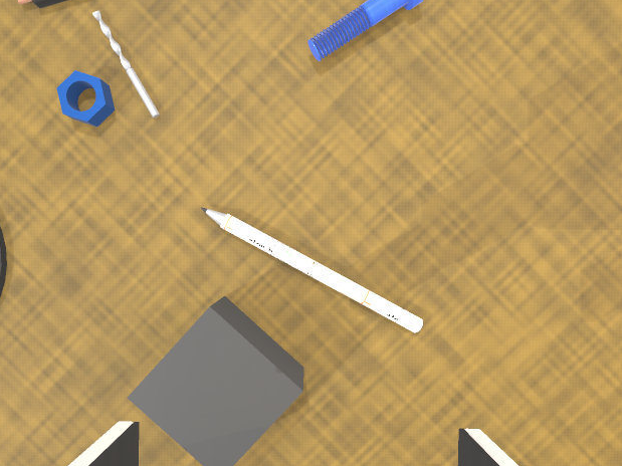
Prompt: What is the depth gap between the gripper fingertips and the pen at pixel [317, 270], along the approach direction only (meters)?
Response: 0.070

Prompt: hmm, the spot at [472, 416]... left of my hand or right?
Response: right

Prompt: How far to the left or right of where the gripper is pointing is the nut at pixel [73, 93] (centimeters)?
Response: 9.9 left

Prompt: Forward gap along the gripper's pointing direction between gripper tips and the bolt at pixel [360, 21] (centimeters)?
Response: 6.1

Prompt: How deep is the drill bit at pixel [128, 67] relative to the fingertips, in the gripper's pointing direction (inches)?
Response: 2.8

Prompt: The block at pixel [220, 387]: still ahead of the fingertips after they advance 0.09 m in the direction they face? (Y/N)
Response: N.

